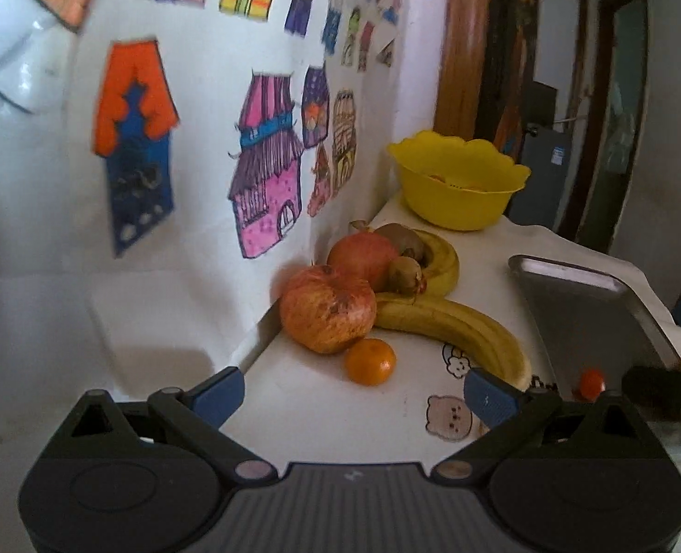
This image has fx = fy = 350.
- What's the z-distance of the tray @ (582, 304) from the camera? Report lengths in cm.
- 33.4 centimetres.
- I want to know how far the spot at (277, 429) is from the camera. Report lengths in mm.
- 185 millimetres.
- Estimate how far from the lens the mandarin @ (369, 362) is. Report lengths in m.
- 0.218 metres.
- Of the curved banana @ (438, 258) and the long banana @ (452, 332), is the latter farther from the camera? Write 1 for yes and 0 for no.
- 0
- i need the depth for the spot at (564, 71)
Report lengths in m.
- 1.707 metres.
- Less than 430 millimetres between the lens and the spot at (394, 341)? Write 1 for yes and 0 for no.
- 1
